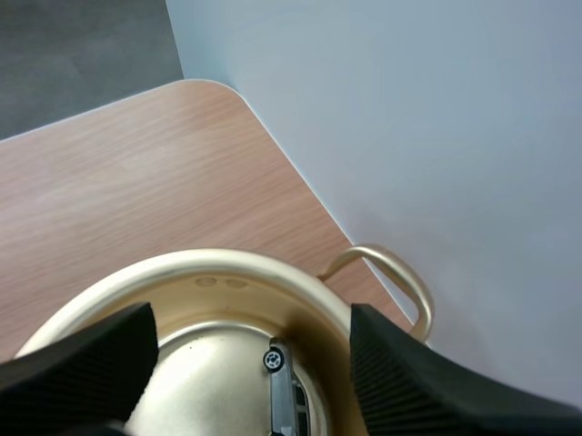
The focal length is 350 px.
The counter at <135, 164> and the pot at <237, 273>: which is further from the camera?
the counter
The counter at <135, 164> to the pot at <237, 273>, how far? Answer in cm.
15.2 cm
Range to pixel <81, 245>? Answer in cm.
23.0 cm
